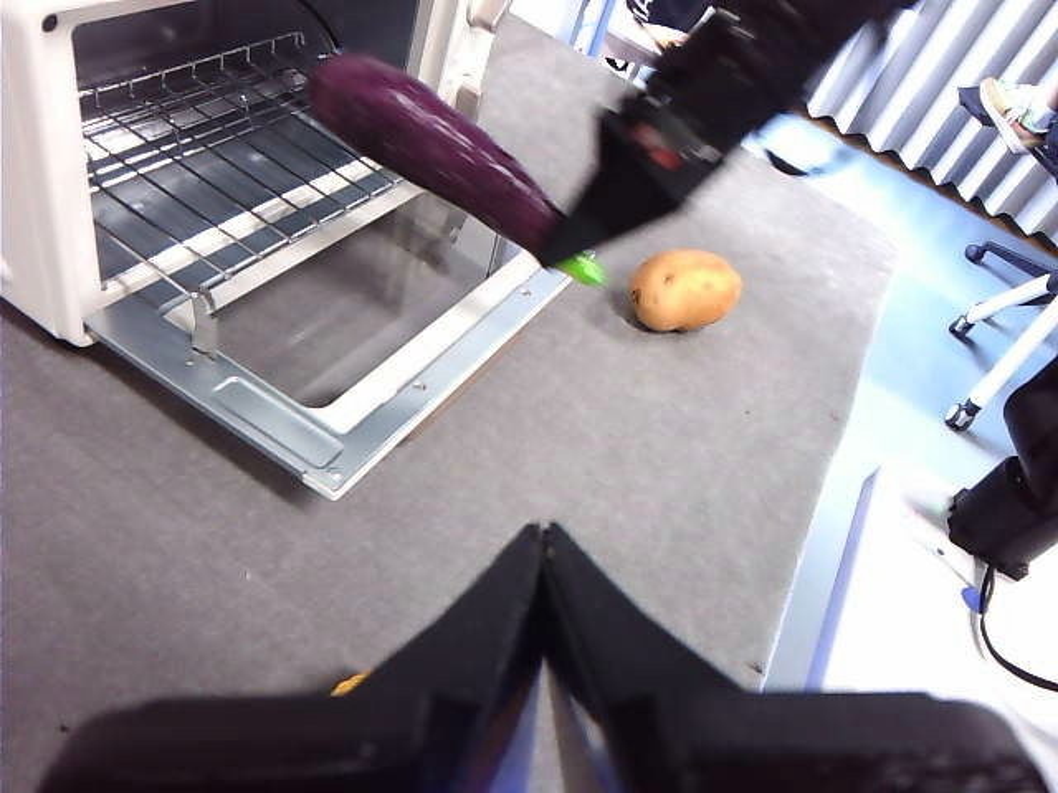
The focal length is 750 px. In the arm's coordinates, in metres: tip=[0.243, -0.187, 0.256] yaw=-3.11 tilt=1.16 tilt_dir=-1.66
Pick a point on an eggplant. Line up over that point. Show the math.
Eggplant: pixel (435, 146)
Going straight down, the gripper lands: below the image
Error right in the image ≈ -0.032 m
Error up in the image ≈ 0.259 m
Image right, in the arm's axes = (cos(yaw), sin(yaw)) = (cos(-3.11), sin(-3.11)) = (-1.000, -0.032)
Image up, in the arm's axes = (-sin(yaw), cos(yaw)) = (0.032, -1.000)
Move = error right × image right + error up × image up = -0.032 × (-1.000, -0.032) + 0.259 × (0.032, -1.000) = (0.040, -0.258) m
Target = tip + move = (0.243, -0.187) + (0.040, -0.258) = (0.283, -0.445) m
Length of the move = √(0.040² + (-0.258)²) = 0.261 m
Already lined up (within 0.02 m)? 0.261 ≥ 0.02, so no
